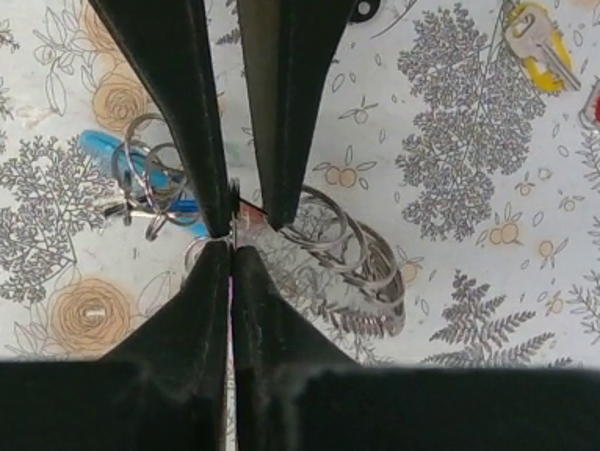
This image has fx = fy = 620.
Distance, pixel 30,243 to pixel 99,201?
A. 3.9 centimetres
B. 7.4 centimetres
A
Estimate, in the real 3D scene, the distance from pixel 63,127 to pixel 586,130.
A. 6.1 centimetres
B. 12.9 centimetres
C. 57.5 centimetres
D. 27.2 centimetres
D
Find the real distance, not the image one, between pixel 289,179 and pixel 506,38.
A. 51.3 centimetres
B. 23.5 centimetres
B
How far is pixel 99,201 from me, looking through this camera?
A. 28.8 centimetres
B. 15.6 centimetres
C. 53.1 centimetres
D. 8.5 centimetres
A
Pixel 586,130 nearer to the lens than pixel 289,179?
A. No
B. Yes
A
